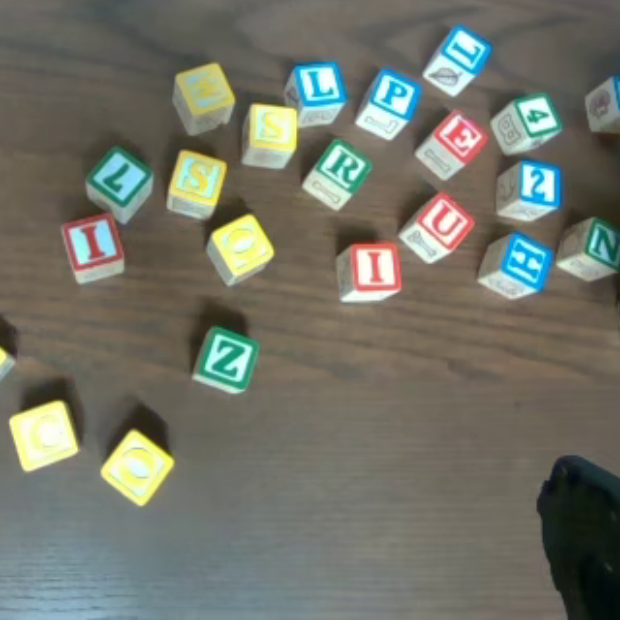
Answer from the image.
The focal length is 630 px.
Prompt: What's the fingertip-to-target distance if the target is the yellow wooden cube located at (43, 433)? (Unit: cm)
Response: 26.6

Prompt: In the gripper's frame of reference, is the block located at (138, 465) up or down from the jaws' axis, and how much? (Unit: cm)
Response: 17.1 down

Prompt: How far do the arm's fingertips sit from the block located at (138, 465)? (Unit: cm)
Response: 25.9

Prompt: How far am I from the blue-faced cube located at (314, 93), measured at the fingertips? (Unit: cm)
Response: 35.2

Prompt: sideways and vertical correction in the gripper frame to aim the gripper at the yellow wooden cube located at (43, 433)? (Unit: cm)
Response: 10.2 to the left, then 15.3 down

